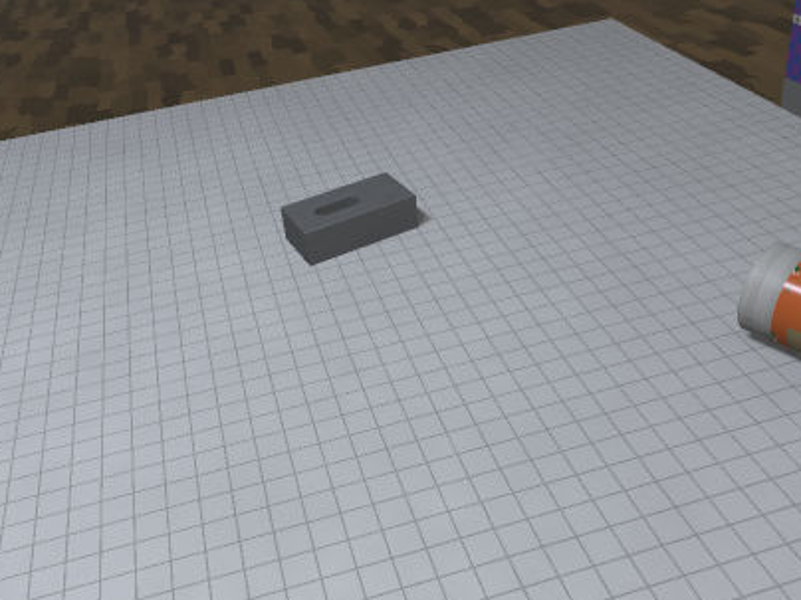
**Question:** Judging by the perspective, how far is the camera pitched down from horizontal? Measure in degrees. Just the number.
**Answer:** 36

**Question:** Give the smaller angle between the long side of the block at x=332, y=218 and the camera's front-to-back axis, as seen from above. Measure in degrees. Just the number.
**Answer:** 65

